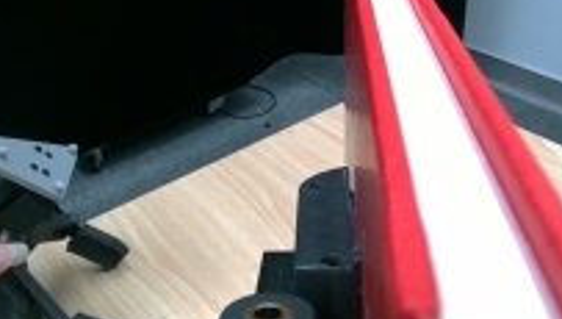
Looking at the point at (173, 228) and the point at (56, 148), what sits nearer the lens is the point at (56, 148).
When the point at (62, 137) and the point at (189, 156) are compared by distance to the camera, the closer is the point at (62, 137).
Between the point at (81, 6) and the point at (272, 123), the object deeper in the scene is the point at (272, 123).
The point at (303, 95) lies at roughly 2.0m from the camera.
